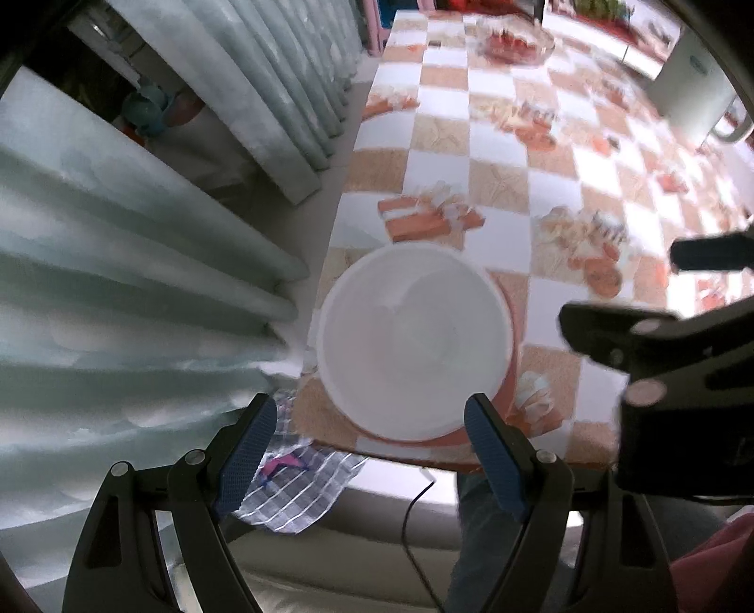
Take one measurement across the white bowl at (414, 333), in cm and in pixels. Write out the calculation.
Physical size ≈ 13.5 cm
Edges: (340, 410), (484, 271)
Size in the image = √((484 - 340)² + (410 - 271)²) = 200 px
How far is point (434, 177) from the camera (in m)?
0.262
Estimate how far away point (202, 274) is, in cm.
45.8
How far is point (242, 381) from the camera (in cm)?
71.3
